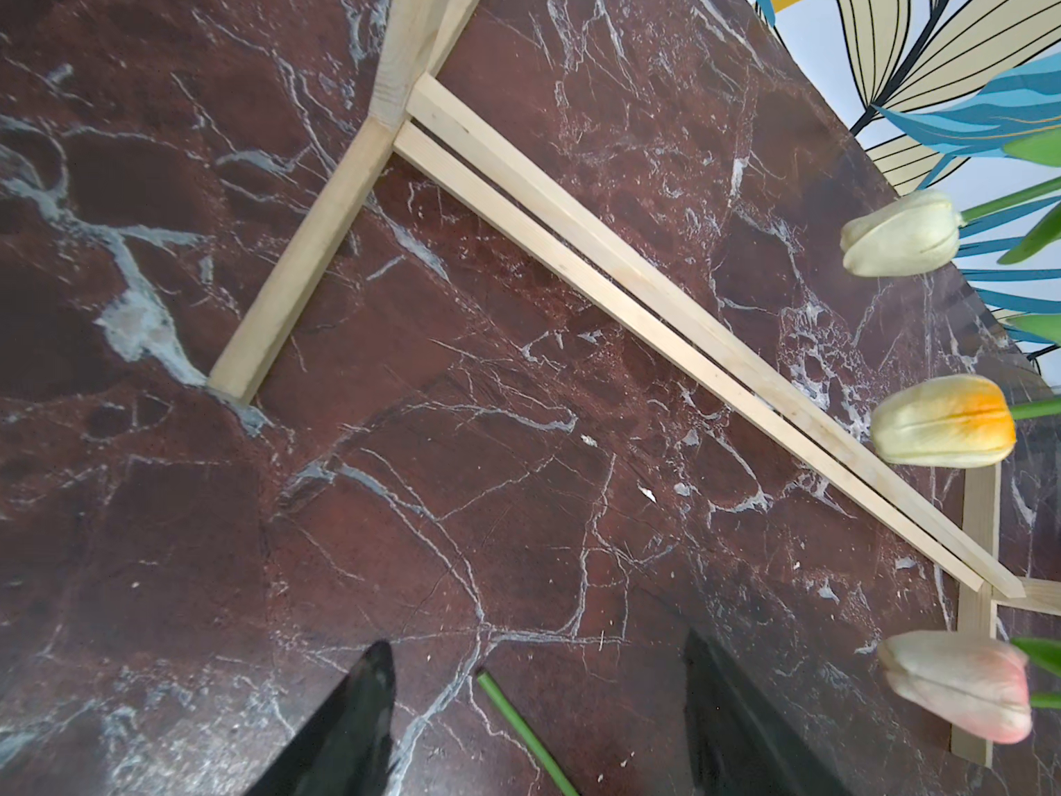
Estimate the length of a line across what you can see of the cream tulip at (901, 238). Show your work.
Real size: about 3.2 cm
Opposite edges: (886, 206), (917, 273)
Size in pixels = sqrt((917 - 886)^2 + (273 - 206)^2) = 74 px
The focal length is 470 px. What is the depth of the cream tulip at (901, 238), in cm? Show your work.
Distance from the camera = focal length * real size / size in pixels = 470 * 3.2 / 74 = 20.3 cm
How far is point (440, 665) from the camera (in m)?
0.208
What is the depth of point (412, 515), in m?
0.212
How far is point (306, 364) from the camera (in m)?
0.199
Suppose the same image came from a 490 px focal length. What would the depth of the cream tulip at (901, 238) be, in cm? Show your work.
Distance from the camera = focal length * real size / size in pixels = 490 * 3.2 / 74 = 21.2 cm
